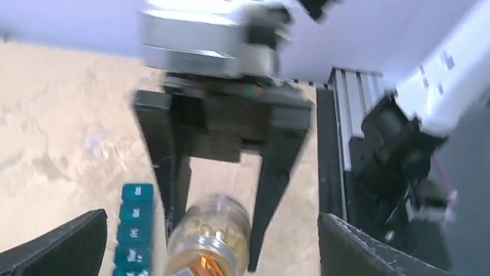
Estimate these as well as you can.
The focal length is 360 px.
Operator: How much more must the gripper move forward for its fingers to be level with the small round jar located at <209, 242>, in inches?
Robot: 0.6
